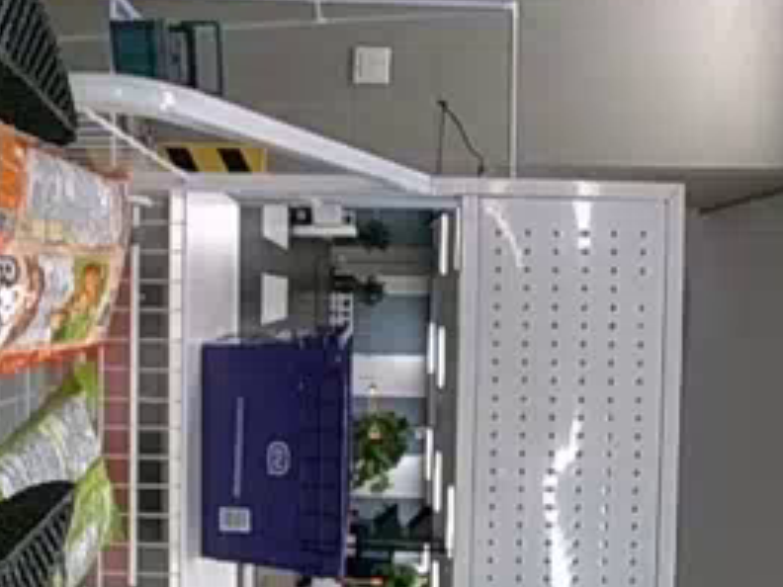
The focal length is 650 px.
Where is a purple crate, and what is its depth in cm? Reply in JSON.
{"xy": [277, 437], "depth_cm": 142.9}
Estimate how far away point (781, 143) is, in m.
2.14
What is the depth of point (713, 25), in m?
2.14
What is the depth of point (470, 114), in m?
2.22
